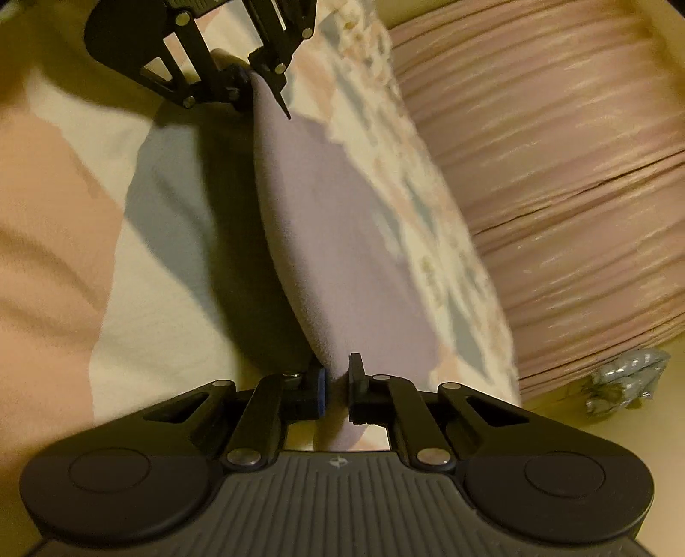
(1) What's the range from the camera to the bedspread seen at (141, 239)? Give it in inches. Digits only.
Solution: 4.1
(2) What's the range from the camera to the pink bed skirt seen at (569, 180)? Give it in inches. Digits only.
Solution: 60.7
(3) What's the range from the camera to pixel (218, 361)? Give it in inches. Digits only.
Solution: 4.8
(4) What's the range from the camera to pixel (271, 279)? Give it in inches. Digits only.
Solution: 6.4
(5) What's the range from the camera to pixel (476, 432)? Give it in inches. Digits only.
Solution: 2.4
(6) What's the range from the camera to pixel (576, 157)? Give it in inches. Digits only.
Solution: 58.1
